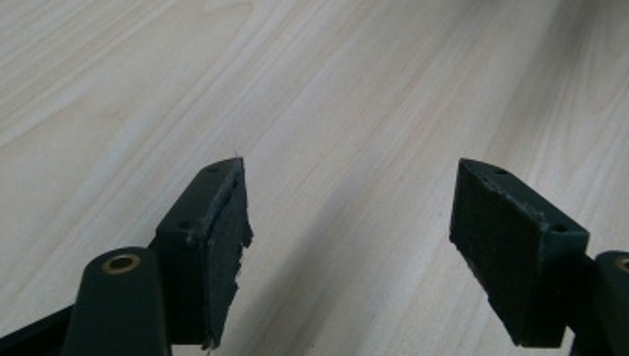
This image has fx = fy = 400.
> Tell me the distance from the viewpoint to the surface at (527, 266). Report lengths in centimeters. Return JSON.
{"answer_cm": 7.4}
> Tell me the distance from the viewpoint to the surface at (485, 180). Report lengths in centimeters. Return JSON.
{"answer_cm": 8.9}
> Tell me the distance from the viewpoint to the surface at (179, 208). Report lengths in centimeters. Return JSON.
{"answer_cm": 7.7}
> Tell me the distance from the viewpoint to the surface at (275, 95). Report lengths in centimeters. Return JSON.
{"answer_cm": 17.4}
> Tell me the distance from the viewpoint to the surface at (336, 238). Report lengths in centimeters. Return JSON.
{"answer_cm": 15.4}
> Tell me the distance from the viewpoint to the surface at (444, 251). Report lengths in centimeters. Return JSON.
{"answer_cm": 15.7}
